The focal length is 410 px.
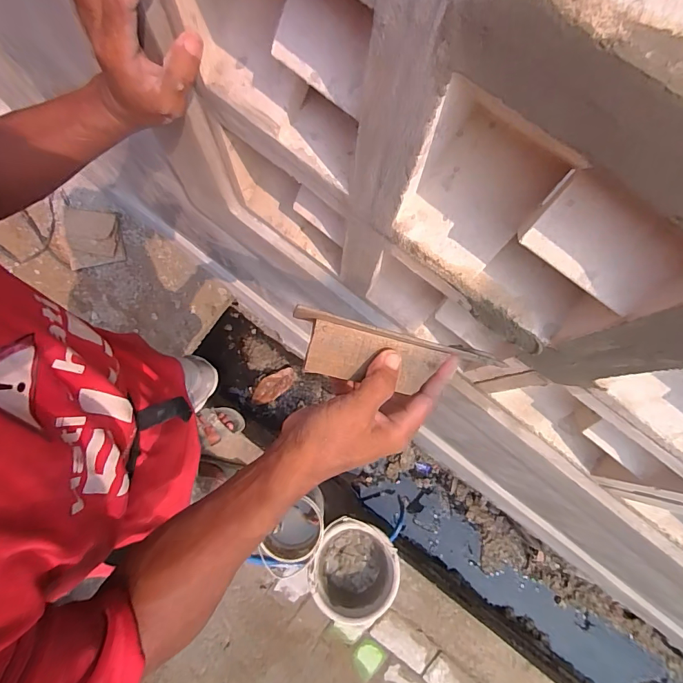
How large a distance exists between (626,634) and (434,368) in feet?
5.901

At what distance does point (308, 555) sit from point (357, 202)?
1.005m

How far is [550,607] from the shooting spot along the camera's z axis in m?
1.524

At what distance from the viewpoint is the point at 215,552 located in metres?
0.313

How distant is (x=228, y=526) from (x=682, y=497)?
41.7 cm

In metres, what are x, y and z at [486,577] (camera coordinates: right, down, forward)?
(0.543, 0.885, 1.543)

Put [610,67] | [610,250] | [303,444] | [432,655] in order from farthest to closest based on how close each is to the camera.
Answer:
[432,655]
[303,444]
[610,250]
[610,67]

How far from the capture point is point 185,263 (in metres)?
1.244

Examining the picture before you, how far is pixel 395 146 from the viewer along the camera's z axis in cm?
25.2

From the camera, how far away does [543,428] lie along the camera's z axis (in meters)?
0.510

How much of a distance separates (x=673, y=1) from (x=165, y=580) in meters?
0.417

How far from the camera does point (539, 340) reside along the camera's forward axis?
333mm

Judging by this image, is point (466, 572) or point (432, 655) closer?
point (432, 655)

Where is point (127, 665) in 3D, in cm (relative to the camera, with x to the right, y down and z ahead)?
(-15.0, 22.7, 28.8)

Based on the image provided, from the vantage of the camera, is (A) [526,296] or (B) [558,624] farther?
(B) [558,624]

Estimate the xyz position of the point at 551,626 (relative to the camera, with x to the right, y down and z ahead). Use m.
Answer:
(0.775, 1.049, 1.515)

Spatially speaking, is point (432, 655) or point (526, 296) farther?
point (432, 655)

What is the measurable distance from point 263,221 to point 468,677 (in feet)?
4.544

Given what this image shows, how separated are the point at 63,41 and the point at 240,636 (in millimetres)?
1426

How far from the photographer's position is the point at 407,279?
49.7 centimetres

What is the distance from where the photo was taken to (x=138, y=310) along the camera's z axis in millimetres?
1235

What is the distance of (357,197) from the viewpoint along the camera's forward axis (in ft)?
1.106

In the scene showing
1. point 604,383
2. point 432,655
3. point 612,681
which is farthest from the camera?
point 612,681
